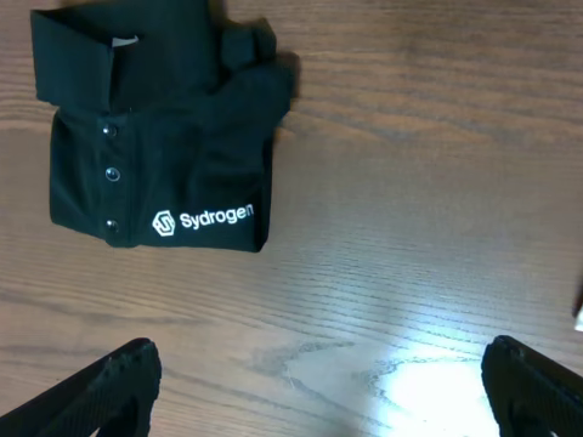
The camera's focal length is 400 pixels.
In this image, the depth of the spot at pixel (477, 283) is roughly 31.2cm.
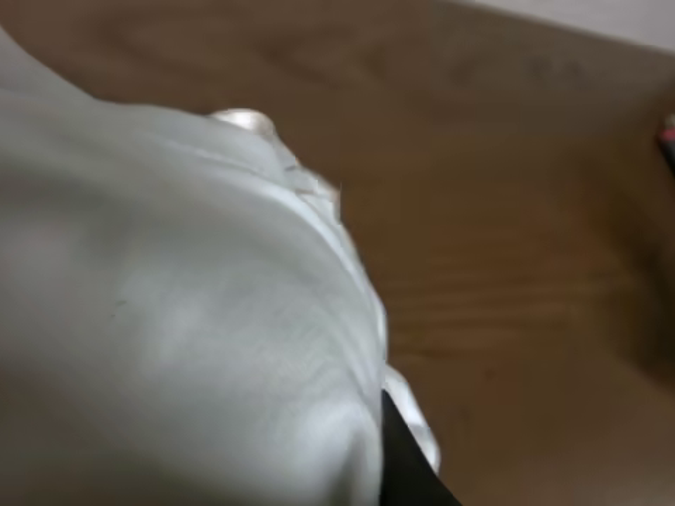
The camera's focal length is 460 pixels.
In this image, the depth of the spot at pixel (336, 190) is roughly 32.0cm.
